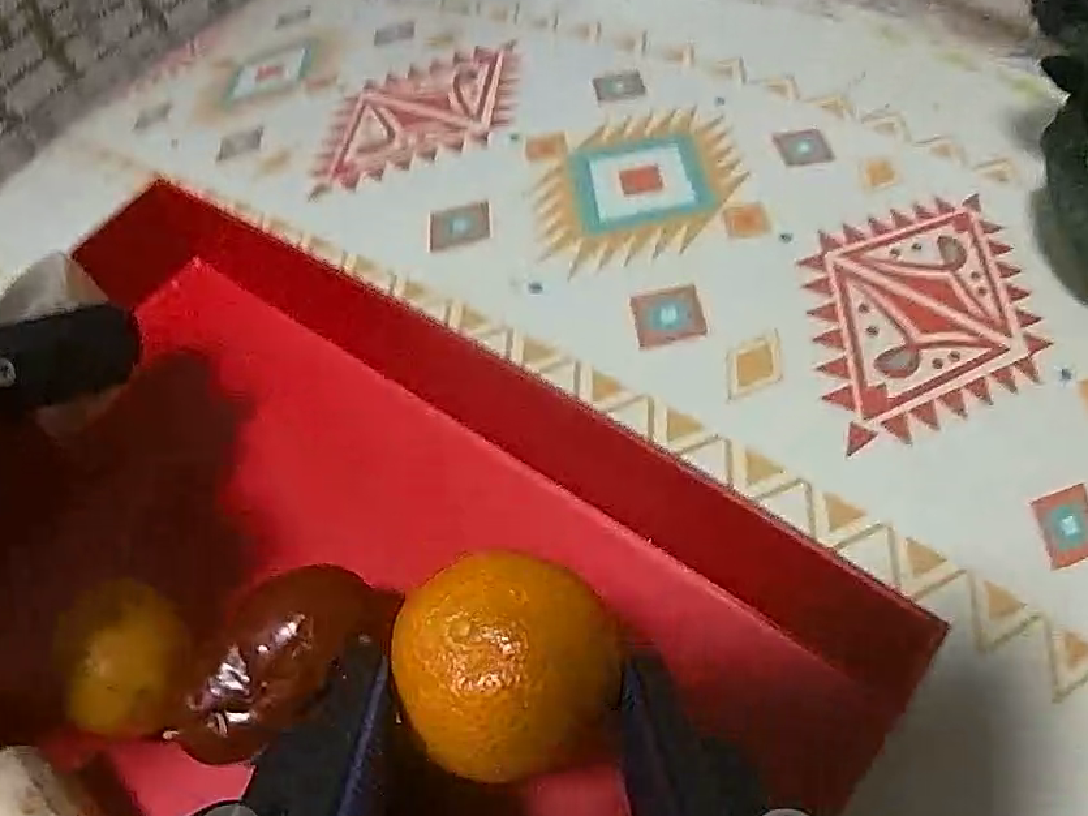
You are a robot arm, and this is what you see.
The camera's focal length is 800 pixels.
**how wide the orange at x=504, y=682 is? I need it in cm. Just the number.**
3.5

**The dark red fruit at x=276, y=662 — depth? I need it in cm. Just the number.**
13.1

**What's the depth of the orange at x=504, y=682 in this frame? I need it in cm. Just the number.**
10.7

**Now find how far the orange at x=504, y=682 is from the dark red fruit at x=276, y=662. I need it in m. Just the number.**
0.046

